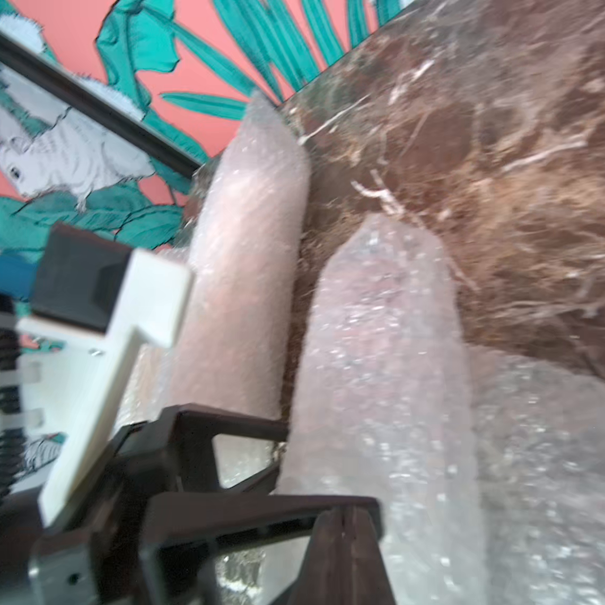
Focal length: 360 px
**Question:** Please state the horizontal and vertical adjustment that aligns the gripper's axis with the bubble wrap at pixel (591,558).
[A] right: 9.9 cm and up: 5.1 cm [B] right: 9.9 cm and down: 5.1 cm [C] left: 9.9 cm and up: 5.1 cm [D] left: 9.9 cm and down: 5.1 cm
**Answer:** B

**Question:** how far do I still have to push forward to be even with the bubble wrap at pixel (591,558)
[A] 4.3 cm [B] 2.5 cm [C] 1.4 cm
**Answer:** B

